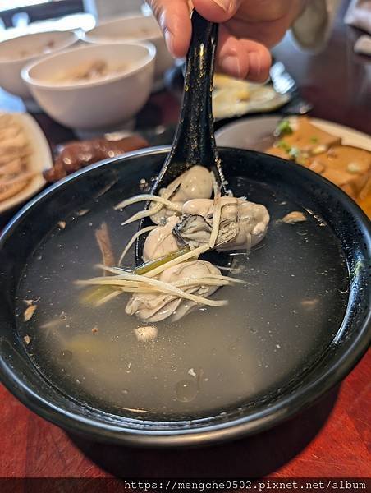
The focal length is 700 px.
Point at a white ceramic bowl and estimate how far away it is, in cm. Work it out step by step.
Location: (93, 92)
Endpoints: (34, 94), (152, 76)
Size in pixels = √((152 − 34)² + (94 − 76)²) = 119 px
Real size ≈ 9.2 cm
Depth = focal length × real size / size in pixels = 700 × 9.2 / 119 = 54.1 cm
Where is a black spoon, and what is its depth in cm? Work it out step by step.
Location: (192, 117)
Endpoints: (138, 264), (212, 23)
Size in pixels = √((212 − 138)² + (264 − 23)²) = 252 px
Real size ≈ 14.3 cm
Depth = focal length × real size / size in pixels = 700 × 14.3 / 252 = 39.7 cm
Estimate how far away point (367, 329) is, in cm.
31.7
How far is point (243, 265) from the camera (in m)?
0.372
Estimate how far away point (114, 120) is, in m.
0.548
